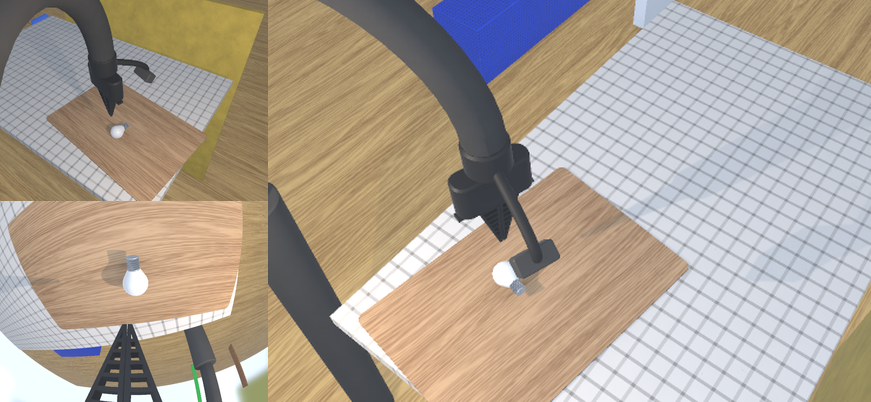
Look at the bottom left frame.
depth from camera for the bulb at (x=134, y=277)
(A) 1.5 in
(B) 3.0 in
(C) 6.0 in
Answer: C
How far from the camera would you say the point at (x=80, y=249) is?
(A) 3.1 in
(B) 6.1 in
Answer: B
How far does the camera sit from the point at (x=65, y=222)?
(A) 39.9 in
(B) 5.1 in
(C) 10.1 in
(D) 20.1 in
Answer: B
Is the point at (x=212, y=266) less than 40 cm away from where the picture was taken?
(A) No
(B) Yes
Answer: B
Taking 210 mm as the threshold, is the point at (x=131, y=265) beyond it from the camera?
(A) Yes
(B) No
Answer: B
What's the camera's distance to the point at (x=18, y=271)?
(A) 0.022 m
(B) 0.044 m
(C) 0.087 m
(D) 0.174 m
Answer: D
